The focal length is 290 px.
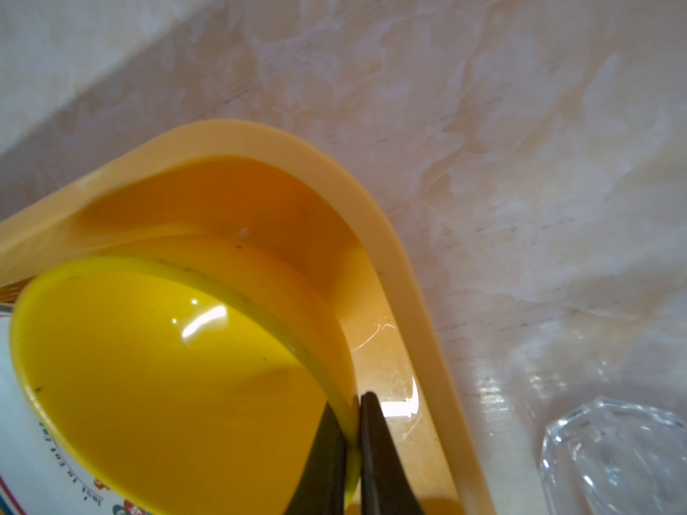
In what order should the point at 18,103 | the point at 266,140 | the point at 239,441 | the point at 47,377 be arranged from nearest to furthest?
the point at 266,140 < the point at 47,377 < the point at 239,441 < the point at 18,103

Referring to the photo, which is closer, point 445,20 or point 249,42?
point 445,20

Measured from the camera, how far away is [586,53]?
10.0 centimetres

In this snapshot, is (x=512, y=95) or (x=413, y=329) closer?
(x=413, y=329)

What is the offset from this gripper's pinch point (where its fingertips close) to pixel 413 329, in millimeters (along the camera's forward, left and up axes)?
(-29, -14, 31)

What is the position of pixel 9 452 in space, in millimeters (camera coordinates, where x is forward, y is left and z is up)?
(216, 235, -128)

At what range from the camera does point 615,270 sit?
0.114 metres

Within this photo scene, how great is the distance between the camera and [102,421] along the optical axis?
0.114m

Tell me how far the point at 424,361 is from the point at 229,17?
16.2 centimetres

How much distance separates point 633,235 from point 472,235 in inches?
2.32

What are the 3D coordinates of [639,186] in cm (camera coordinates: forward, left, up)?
(10.5, -11.3, 2.5)

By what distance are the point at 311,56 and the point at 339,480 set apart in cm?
14.6

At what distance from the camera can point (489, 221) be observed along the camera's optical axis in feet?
0.405

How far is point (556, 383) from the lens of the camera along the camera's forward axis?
132 mm

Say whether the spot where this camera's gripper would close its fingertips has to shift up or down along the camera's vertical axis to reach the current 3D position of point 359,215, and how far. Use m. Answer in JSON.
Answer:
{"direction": "up", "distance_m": 0.055}

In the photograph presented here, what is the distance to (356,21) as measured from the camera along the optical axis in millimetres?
119

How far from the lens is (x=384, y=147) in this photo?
0.128 metres

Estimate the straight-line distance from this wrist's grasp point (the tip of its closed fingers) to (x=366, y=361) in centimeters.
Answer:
5.9

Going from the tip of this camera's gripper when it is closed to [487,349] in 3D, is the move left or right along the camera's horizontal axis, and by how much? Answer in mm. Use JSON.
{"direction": "right", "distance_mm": 67}

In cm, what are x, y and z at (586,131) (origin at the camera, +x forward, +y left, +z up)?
(10.6, -9.3, 4.5)

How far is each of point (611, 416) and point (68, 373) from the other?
219mm

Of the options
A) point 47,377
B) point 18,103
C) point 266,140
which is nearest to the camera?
point 266,140

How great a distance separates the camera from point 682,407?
120mm

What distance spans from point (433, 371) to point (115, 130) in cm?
20.5

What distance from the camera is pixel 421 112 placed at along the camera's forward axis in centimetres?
12.0
